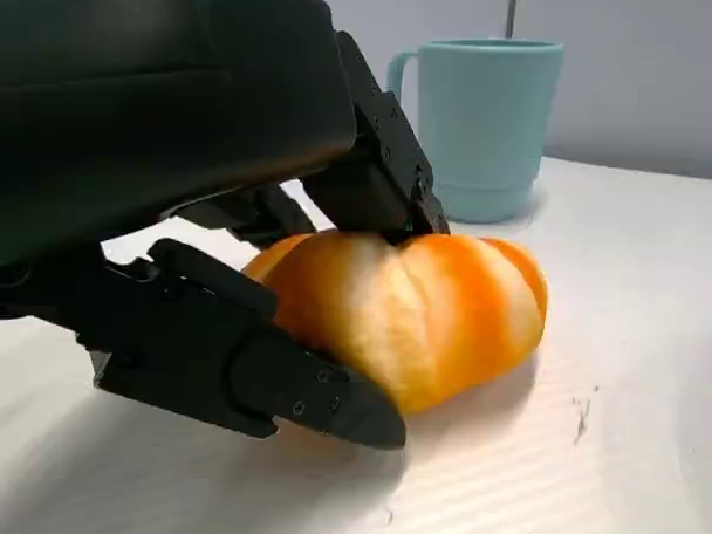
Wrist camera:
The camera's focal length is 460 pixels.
Please give distance of the mug @ 488,121 from the surface at 492,412.
=> 166 mm
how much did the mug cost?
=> I can't tell the mug's price from a photo.
Hey, which is nearer the camera, the surface at 492,412 or the mug @ 488,121?
=> The surface at 492,412
I want to know how far the surface at 391,18 is from the camera.
=> 476 mm
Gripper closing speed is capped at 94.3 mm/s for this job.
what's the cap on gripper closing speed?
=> The closing speed is capped at 94.3 mm/s.
Depth ordering question: the surface at 662,45 in front of the roll @ 410,309 relative to the camera?
=> No
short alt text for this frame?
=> Black gripper at work on a white tabletop
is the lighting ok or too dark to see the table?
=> Bright enough, table is clearly visible
